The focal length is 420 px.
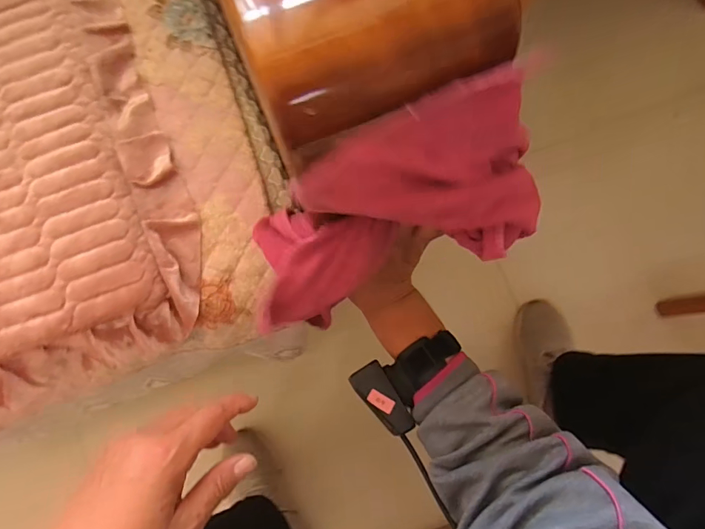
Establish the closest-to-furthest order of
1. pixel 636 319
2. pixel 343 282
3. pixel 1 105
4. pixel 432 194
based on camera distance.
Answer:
pixel 432 194 → pixel 343 282 → pixel 1 105 → pixel 636 319

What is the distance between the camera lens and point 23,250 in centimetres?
35.0

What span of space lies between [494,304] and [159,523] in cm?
70.5

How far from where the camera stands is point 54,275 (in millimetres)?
350

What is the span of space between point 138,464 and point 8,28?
40.3 cm

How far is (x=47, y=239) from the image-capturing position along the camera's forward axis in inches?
13.85

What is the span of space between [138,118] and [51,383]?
252 mm

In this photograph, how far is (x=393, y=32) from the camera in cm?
20.6

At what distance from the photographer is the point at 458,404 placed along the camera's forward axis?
13.54 inches

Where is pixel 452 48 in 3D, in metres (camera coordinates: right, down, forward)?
(0.049, -0.107, 0.209)

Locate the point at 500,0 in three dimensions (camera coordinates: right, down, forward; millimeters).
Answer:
(73, -130, 209)

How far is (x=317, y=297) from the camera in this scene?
0.333m

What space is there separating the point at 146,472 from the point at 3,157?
0.991ft

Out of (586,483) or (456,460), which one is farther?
(456,460)

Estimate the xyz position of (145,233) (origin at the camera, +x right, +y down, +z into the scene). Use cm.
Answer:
(-17.8, -2.7, 36.4)

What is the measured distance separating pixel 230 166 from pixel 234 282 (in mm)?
105

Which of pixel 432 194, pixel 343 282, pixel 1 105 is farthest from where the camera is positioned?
pixel 1 105

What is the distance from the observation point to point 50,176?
0.358 metres

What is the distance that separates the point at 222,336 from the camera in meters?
0.410

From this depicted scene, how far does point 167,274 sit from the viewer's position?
35.9 cm

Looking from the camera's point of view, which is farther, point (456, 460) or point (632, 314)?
point (632, 314)

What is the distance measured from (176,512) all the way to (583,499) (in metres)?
0.255

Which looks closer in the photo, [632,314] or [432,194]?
[432,194]
